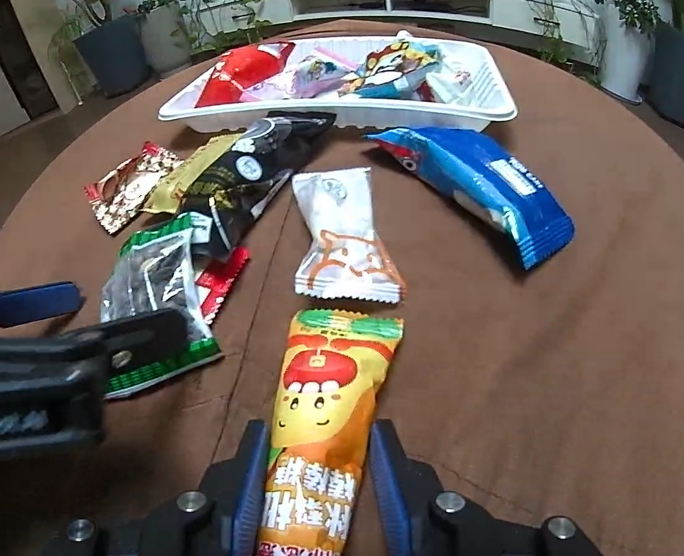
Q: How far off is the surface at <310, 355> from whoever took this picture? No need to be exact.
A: 5 in
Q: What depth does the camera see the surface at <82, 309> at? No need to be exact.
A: 7 in
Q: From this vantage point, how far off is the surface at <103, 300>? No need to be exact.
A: 6 in
